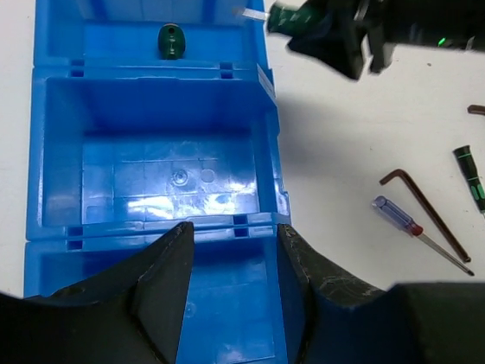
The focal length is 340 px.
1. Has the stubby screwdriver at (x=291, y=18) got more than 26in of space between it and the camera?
nope
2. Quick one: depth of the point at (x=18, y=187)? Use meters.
0.376m, roughly.
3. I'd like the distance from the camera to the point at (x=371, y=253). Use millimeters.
It's roughly 431mm from the lens.
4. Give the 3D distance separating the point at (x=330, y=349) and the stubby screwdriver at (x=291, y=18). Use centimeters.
I get 30.8cm.
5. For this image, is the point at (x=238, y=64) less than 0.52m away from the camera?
yep
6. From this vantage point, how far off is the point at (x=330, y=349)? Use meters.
Somewhere near 0.058m.
